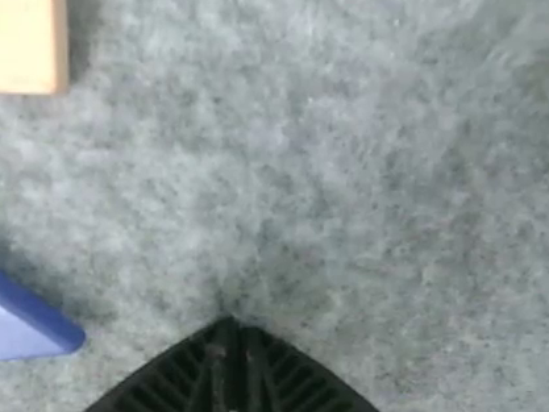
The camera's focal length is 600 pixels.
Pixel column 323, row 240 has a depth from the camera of 12.1 cm.
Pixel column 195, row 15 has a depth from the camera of 11.0 cm.
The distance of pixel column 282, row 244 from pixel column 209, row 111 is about 3.0 cm.
